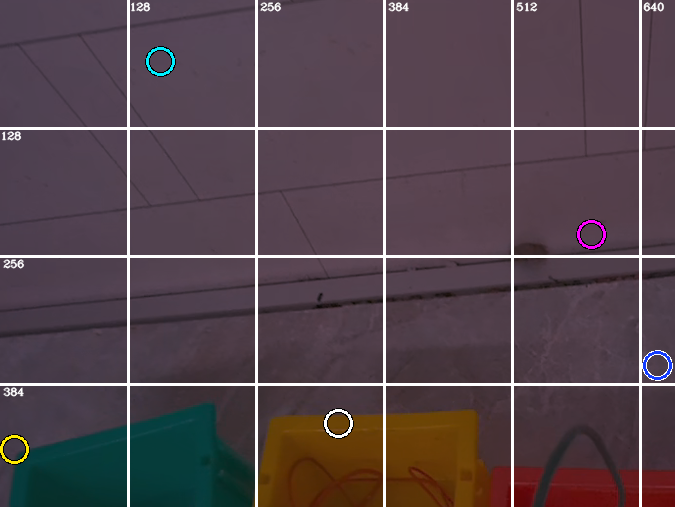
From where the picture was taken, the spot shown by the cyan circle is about 0.427m away.
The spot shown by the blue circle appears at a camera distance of 0.396m.
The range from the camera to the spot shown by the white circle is 0.374m.
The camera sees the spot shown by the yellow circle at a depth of 0.555m.
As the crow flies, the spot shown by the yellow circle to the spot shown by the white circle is 0.300m.
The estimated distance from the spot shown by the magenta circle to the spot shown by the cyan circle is 0.295m.
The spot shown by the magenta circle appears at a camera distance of 0.474m.
